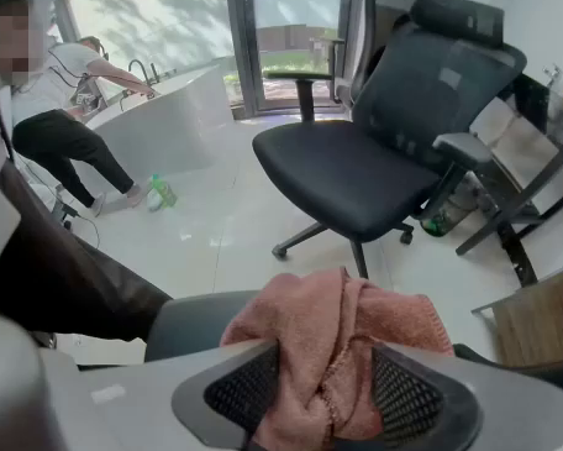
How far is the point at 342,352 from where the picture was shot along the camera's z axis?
9.2 centimetres

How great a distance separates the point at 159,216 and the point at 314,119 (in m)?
1.041

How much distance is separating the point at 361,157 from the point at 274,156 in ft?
0.823

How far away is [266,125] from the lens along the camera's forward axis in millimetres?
1618

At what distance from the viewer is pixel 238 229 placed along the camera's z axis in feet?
3.211

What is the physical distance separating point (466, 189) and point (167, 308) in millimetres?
1101

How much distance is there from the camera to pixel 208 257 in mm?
907

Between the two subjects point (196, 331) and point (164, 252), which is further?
point (164, 252)

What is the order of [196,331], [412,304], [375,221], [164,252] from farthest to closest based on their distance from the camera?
1. [164,252]
2. [375,221]
3. [196,331]
4. [412,304]

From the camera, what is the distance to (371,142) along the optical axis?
593mm

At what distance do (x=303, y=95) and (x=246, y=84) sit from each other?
1258 millimetres

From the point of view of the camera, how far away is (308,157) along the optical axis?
0.506m

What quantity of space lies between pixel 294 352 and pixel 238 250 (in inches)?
32.85

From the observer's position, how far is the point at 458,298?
56.8cm

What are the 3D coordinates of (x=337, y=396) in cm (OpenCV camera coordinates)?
(2.8, 10.2, 8.1)

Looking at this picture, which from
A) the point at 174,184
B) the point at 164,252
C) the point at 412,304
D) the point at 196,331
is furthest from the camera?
the point at 174,184

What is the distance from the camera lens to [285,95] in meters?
1.671

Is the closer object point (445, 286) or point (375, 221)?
point (375, 221)

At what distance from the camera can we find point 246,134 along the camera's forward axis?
1.567m

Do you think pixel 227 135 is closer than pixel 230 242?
No

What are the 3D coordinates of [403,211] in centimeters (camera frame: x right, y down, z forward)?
(27.1, -3.7, 36.3)

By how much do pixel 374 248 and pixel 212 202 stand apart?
93.9 cm

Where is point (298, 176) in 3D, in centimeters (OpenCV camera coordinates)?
(3.9, -12.3, 45.9)
